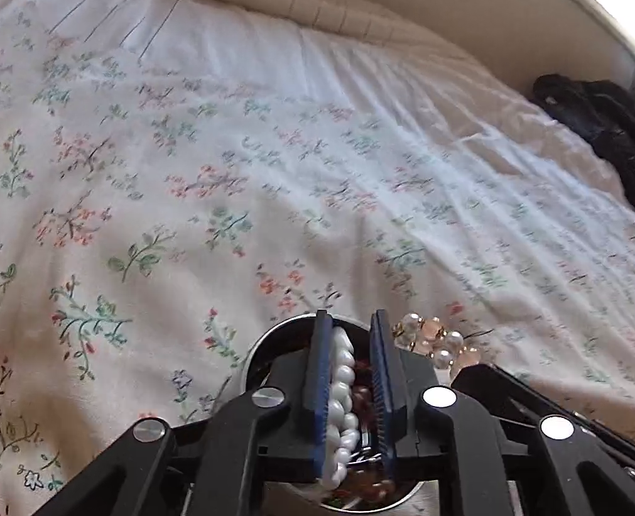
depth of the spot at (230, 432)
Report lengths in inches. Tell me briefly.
I'd say 2.8 inches.
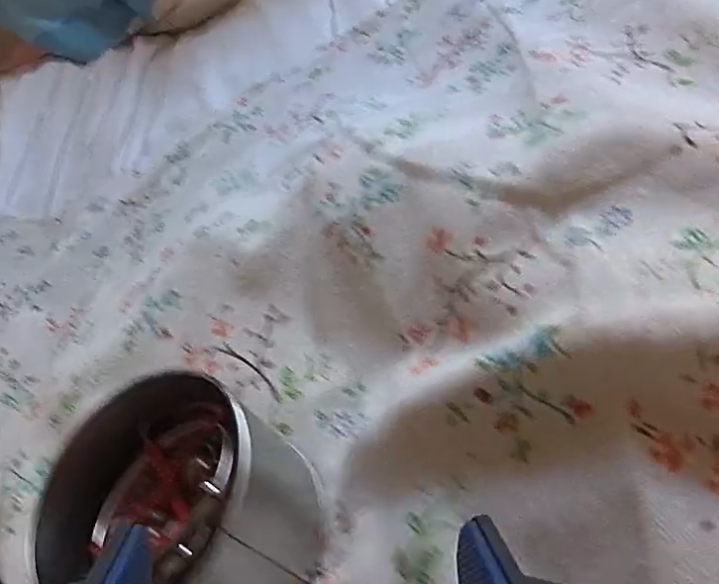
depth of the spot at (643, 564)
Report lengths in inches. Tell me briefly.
I'd say 4.5 inches.
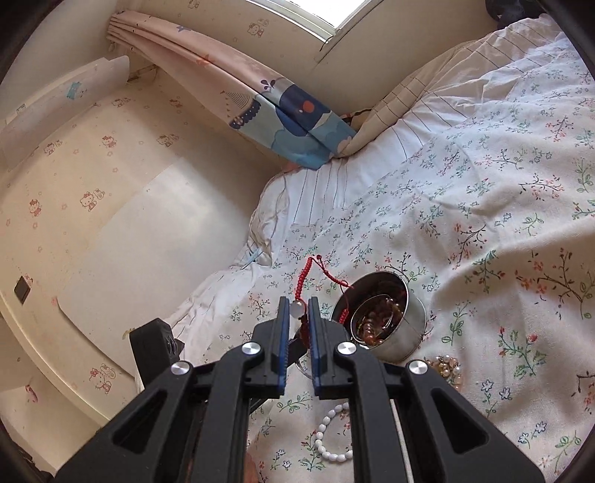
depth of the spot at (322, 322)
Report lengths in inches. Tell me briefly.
I'd say 3.9 inches.
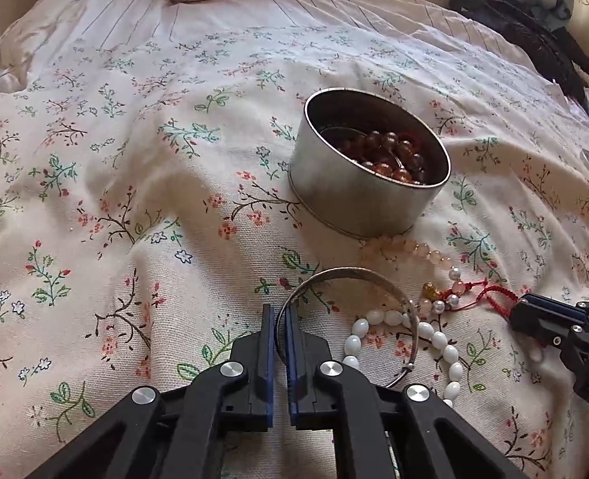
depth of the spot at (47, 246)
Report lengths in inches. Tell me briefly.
I'd say 5.5 inches.
